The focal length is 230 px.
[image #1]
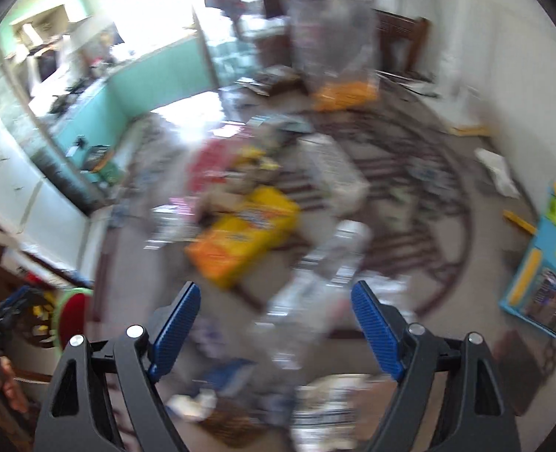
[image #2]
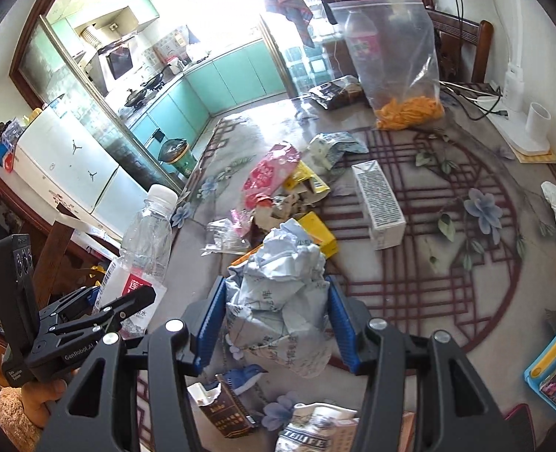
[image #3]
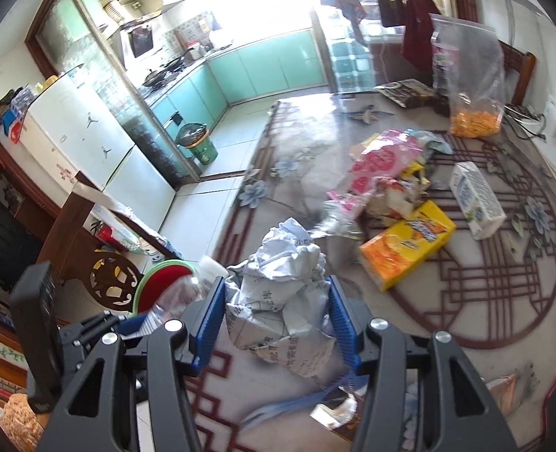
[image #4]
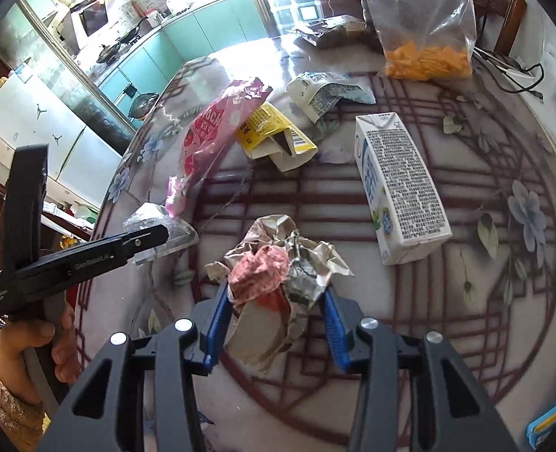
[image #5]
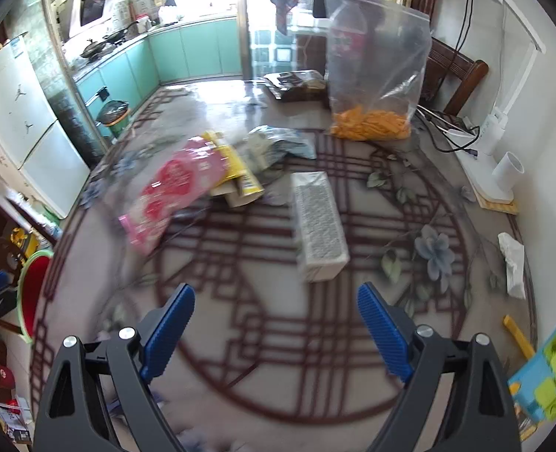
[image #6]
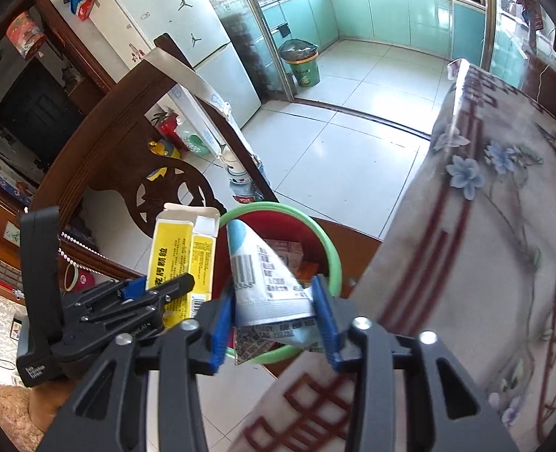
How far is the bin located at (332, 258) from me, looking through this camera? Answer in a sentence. Its depth is about 0.298 m.
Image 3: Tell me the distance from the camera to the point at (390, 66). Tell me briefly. About 0.767 m from the camera.
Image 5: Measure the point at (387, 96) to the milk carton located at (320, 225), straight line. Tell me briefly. roughly 0.271 m
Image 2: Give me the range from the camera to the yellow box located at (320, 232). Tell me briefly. About 0.278 m from the camera.
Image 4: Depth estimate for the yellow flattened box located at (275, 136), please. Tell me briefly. 0.190 m from the camera.
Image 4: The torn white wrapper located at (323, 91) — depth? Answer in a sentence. It's roughly 0.219 m from the lens.
